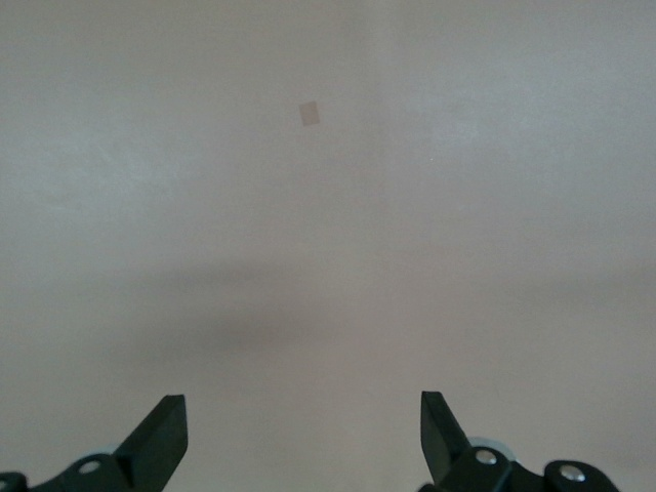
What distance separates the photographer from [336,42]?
1.653 ft

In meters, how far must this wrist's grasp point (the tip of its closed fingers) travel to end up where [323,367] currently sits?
0.44

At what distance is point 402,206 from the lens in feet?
1.78

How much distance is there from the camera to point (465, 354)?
0.58 meters

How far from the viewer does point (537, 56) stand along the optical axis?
19.58 inches

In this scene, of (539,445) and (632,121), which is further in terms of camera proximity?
(539,445)

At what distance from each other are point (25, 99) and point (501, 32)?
24.94 inches

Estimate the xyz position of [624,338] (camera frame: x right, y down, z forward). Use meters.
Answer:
(0.421, 0.127, 0.565)

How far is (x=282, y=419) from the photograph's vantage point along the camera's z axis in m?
0.61

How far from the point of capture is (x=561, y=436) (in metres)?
0.60

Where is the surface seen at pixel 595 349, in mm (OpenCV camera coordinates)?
(382, 143, 569)

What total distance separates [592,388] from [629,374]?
0.06 m

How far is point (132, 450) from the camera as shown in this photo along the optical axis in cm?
11.5

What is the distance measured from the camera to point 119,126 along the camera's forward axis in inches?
21.08

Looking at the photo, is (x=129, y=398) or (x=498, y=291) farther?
(x=129, y=398)

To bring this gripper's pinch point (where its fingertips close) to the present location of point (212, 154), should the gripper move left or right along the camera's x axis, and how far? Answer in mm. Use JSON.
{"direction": "left", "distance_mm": 150}

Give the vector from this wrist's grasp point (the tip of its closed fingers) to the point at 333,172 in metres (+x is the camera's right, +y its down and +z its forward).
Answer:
(0.014, -0.167, 0.372)

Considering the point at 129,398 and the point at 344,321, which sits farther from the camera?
the point at 129,398

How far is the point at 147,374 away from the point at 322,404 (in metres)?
0.27

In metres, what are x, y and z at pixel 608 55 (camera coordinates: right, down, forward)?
(0.347, -0.244, 0.494)

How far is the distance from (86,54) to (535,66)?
58.3 centimetres

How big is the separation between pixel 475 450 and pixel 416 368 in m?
0.50

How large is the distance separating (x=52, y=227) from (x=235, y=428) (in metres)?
0.41

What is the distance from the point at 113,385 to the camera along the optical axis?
0.61 meters

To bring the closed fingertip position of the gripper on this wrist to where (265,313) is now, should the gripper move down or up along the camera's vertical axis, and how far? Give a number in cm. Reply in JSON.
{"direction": "down", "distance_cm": 2.9}
